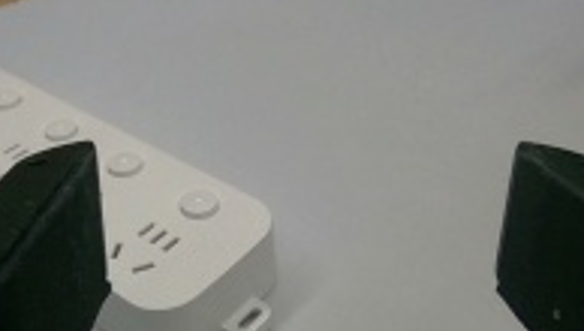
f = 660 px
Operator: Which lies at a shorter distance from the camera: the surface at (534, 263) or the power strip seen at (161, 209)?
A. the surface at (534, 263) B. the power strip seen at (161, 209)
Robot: A.
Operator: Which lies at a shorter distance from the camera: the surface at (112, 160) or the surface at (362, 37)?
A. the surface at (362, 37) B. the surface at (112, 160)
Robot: B.
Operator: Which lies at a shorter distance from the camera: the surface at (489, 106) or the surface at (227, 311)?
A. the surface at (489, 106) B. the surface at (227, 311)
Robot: B.
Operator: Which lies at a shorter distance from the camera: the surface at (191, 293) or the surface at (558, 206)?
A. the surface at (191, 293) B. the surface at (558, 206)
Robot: B.
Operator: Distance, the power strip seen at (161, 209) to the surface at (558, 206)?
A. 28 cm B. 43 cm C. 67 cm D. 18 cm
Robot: D.
